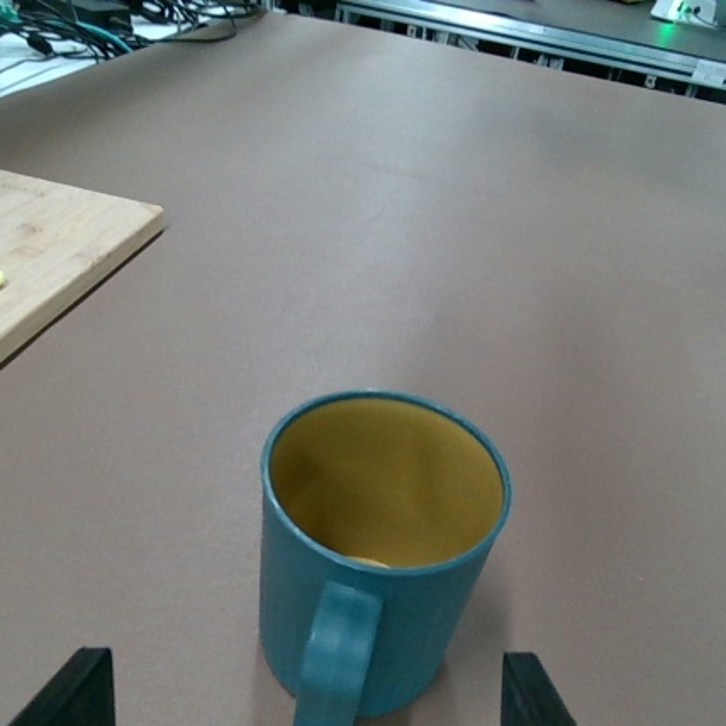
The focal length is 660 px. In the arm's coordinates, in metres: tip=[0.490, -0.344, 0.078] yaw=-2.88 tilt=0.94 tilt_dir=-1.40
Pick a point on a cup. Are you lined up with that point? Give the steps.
Cup: pixel (385, 491)
Going straight down, the gripper lands at: (303, 708)
Error right in the picture ~ 0.029 m
Error up in the picture ~ 0.093 m
Picture right, in the arm's axes = (cos(yaw), sin(yaw)) = (cos(-2.88), sin(-2.88)) = (-0.966, -0.259)
Picture up, in the arm's axes = (-sin(yaw), cos(yaw)) = (0.259, -0.966)
Move = error right * picture right + error up * picture up = 0.029 * (-0.966, -0.259) + 0.093 * (0.259, -0.966) = (-0.004, -0.097) m
Goal = tip + move = (0.490, -0.344) + (-0.004, -0.097) = (0.486, -0.441) m
Distance to move = sqrt((-0.004)**2 + (-0.097)**2) = 0.097 m
Lined up (within 0.02 m)? 0.097 >= 0.02, so no
